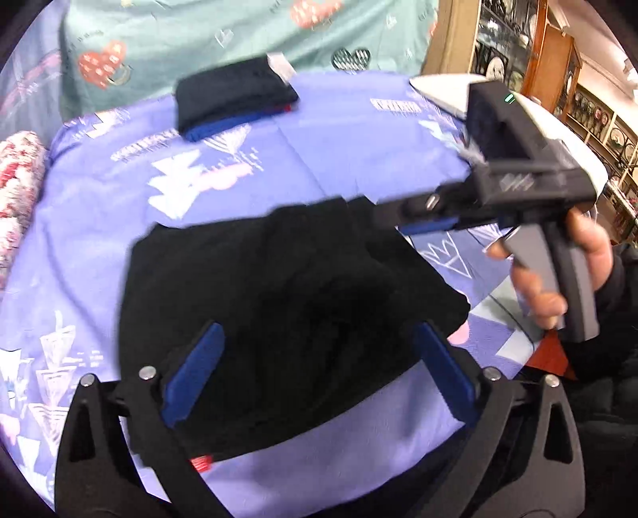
From the look of it, point (487, 372) is 6.4 centimetres from the camera.
From the look of it, point (127, 322) is 17.7 centimetres from the camera.
From the look of it, the lilac bedsheet seen at (339, 132) is 43.4 centimetres from the camera.
From the look of it, point (436, 179) is 38.1 centimetres from the camera.
From the look of it, point (196, 85) is 34.1 centimetres from the camera.
